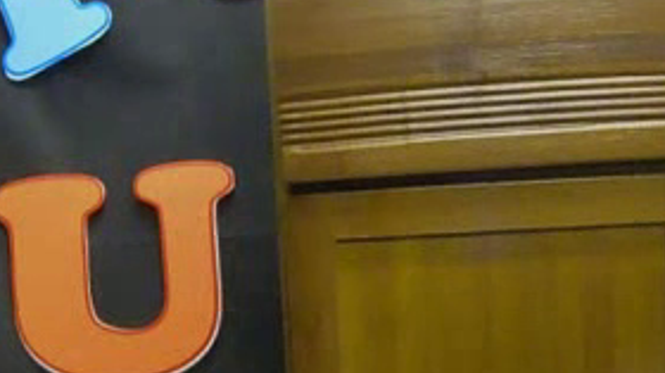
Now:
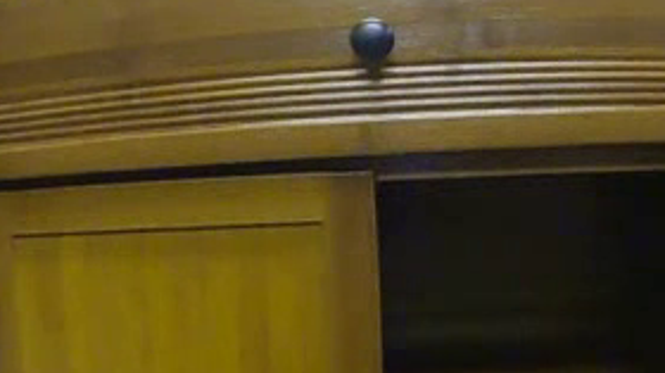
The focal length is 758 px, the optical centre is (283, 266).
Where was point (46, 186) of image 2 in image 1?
[381, 187]
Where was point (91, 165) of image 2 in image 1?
[431, 164]
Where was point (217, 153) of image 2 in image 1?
[566, 153]
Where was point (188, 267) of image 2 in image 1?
[535, 271]
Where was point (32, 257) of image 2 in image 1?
[359, 262]
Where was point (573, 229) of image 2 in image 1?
out of view
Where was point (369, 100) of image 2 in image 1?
out of view
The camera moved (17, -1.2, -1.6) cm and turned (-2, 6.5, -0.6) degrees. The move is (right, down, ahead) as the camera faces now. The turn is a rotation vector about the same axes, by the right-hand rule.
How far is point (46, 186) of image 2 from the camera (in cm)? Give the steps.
In image 1: (381, 187)
Lens distortion: too large to triangulate
Depth ≈ 51.0 cm
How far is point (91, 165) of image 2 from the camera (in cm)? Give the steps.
In image 1: (431, 164)
Lens distortion: too large to triangulate
Depth ≈ 49.4 cm
